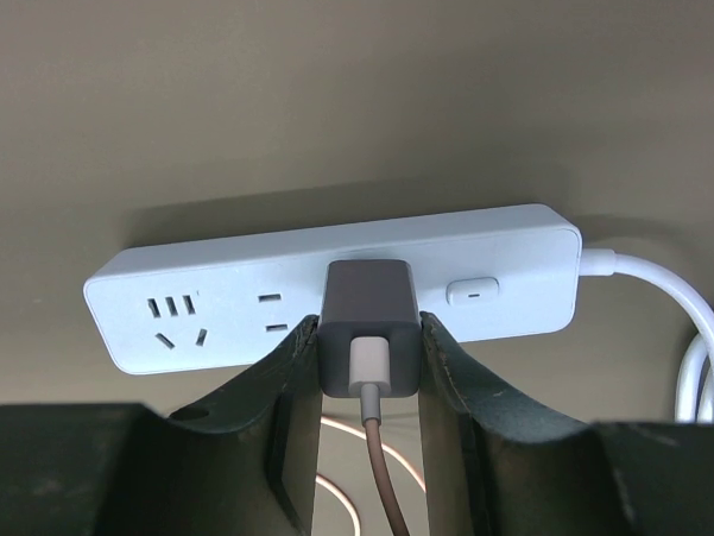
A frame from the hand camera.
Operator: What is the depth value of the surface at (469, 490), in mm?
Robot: 60mm.
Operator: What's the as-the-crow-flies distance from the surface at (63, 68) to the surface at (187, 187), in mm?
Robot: 54mm.
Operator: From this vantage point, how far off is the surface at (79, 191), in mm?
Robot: 174mm.
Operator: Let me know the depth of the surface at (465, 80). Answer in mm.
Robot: 156mm.
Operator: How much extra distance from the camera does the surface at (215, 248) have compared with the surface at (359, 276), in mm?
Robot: 24mm.
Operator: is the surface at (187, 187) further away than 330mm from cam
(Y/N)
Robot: N.
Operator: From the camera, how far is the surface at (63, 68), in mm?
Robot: 155mm.
